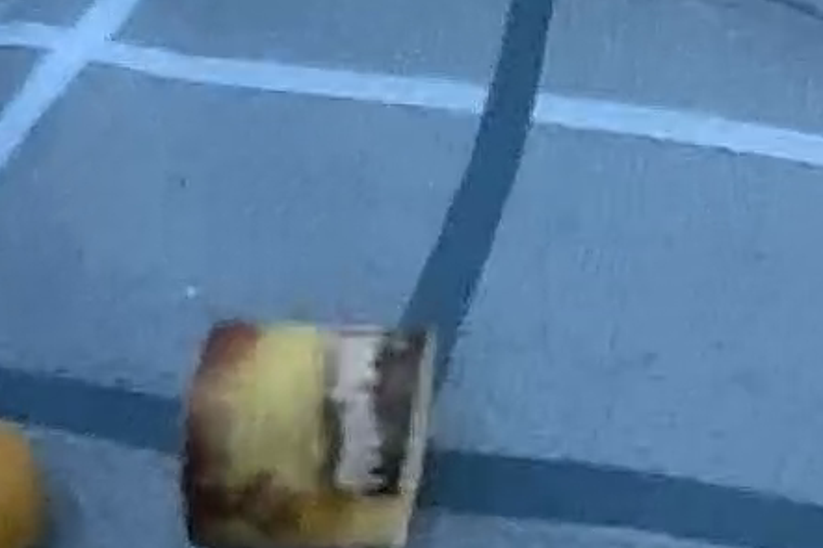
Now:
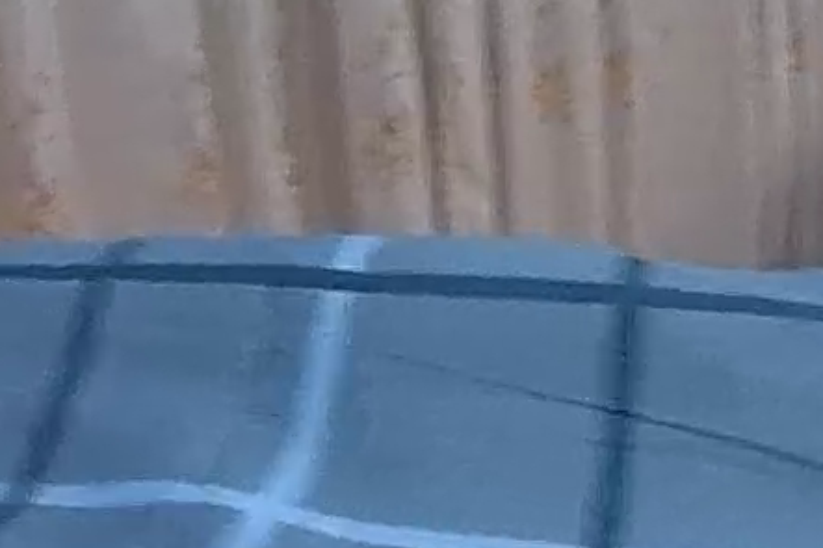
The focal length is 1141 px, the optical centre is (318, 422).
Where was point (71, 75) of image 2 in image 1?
out of view
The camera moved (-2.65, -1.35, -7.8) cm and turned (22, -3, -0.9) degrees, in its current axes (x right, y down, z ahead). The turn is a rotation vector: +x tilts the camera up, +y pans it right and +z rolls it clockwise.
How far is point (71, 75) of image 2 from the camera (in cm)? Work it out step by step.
Match in image 1: out of view, so can't triangulate
Estimated depth ~ 124.5 cm
